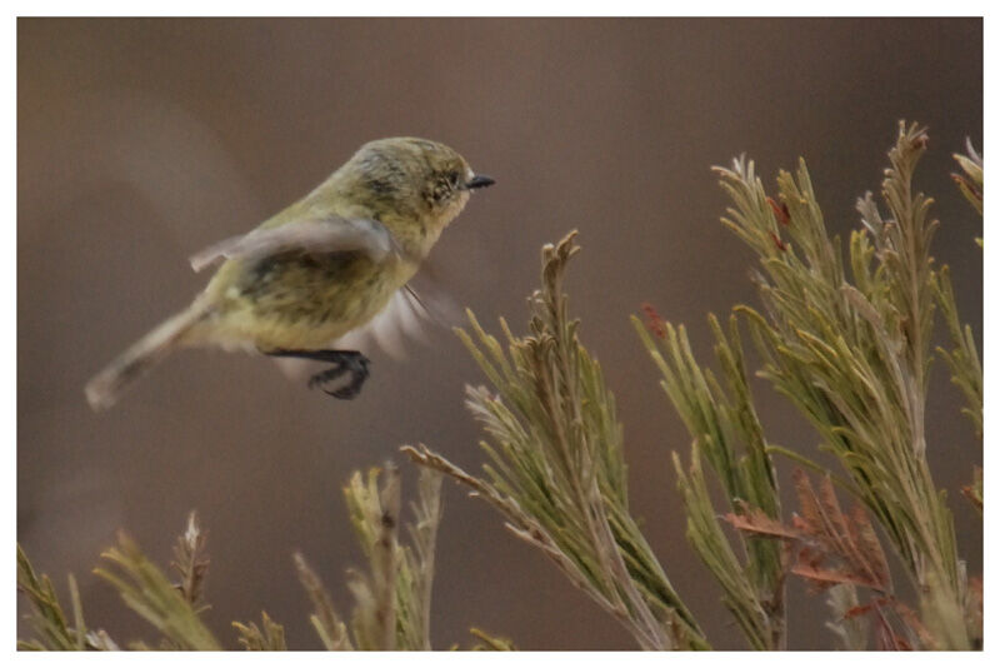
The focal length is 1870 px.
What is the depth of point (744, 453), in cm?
30.3
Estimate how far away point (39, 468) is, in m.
0.547
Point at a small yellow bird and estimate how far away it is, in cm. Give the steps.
Location: (319, 269)
Edges: (94, 408), (469, 168)
Size in pixels = √((469 − 94)² + (408 − 168)²) = 445 px
Real size ≈ 9.3 cm
Depth = focal length × real size ÷ size in pixels = 1870 × 9.3 ÷ 445 = 39.1 cm
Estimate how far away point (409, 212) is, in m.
0.407
